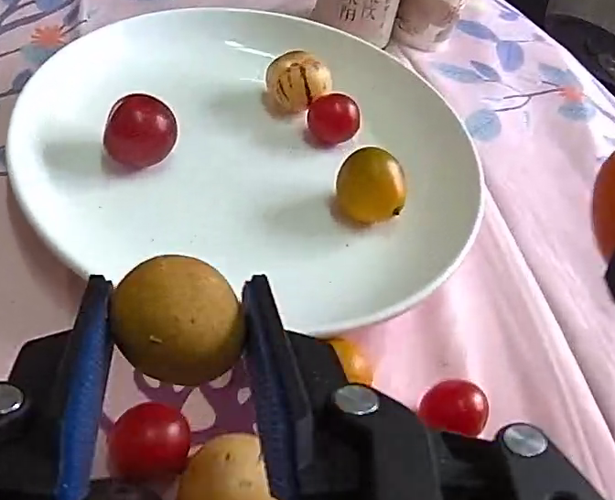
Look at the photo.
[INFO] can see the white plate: Yes
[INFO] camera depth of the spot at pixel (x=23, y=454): 70 mm
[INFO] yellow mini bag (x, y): Not in view
